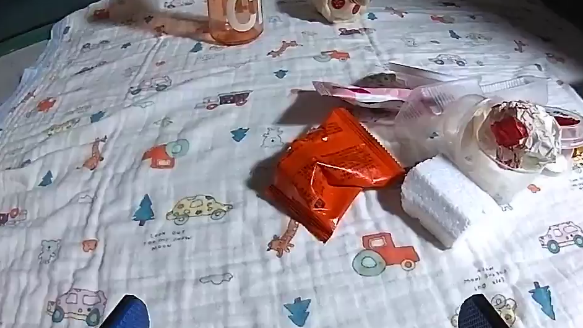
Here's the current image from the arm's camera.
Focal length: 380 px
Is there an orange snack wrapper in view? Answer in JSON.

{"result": true}

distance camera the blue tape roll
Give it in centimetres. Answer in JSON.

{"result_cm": null}

